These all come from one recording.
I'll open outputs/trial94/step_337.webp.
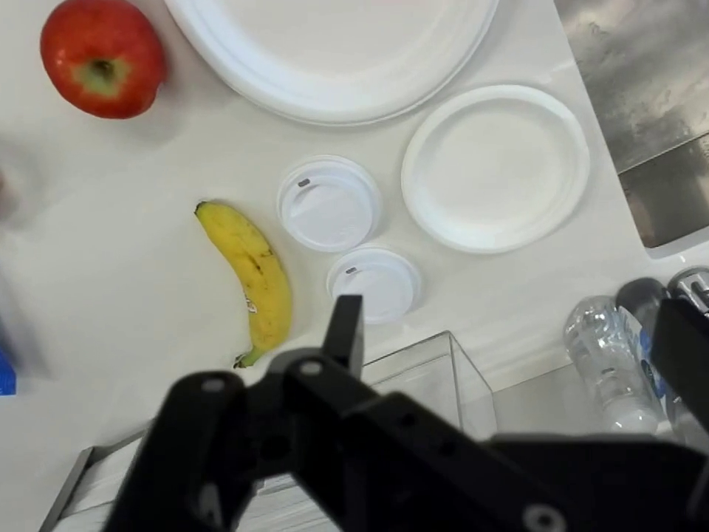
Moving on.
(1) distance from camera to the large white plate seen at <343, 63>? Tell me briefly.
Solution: Roughly 390 mm.
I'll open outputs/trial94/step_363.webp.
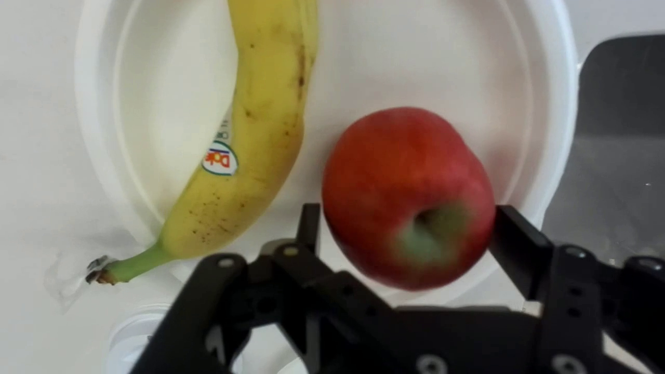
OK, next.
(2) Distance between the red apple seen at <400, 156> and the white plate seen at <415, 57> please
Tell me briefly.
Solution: Straight line: 60 mm.
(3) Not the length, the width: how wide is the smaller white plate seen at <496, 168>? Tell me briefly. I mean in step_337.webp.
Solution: 149 mm or so.
